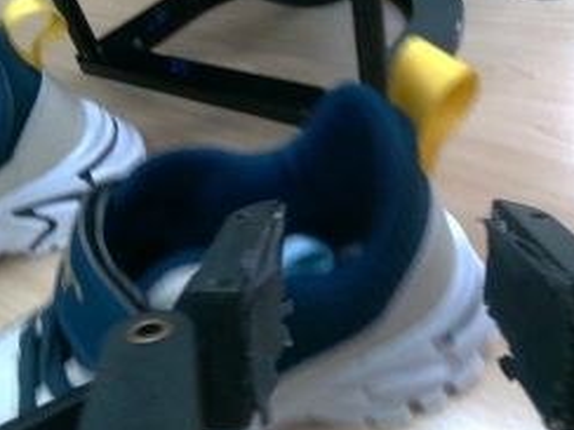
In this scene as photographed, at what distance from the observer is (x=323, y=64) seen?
1.181 feet

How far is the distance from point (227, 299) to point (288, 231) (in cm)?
11.5

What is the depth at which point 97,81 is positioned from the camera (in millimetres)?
401

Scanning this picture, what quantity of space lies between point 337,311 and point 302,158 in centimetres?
5.6

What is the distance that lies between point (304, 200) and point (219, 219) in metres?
0.030

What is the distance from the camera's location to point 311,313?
136mm

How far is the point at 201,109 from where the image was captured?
0.348 m

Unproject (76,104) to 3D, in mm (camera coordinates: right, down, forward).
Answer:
(-106, -56, 271)

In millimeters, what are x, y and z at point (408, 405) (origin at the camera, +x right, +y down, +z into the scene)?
(43, 68, 178)

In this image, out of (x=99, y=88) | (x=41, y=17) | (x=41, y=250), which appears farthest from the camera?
(x=99, y=88)

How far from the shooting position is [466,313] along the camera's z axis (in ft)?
0.559

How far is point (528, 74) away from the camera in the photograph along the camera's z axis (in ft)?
1.017

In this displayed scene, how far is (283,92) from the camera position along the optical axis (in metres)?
0.323

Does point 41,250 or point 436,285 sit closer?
point 436,285

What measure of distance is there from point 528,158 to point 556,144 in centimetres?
2.0

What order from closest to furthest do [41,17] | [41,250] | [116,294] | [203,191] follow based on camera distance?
[116,294] → [203,191] → [41,17] → [41,250]

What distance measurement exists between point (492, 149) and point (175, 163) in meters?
0.184

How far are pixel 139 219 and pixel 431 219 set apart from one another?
0.288ft

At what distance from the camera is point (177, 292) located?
109 millimetres

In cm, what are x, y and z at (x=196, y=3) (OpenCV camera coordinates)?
(-7.7, -18.3, 45.0)

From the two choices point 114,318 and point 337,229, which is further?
point 337,229

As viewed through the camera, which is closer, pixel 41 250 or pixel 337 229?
pixel 337 229

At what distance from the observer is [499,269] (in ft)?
0.294
